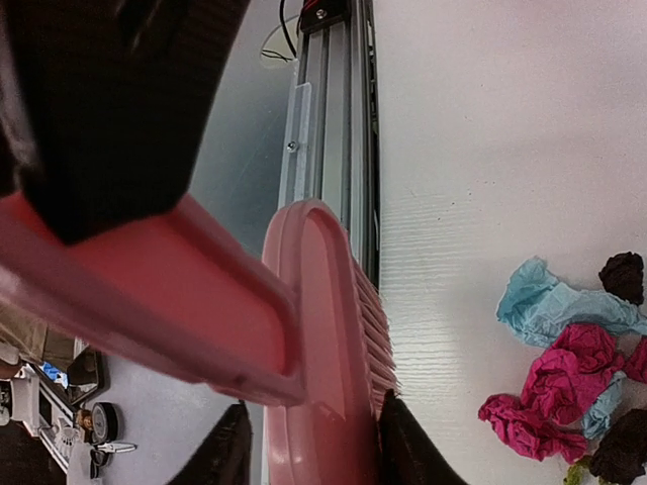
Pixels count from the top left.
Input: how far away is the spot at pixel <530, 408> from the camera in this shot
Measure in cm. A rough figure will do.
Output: About 18 cm.
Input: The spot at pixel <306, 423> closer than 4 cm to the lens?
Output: No.
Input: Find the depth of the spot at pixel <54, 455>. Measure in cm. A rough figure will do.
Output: About 50 cm.
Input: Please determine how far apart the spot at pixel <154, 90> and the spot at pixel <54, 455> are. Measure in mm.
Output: About 854 mm.
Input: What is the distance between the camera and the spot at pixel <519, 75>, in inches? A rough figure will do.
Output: About 10 in.
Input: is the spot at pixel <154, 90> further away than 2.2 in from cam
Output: No.
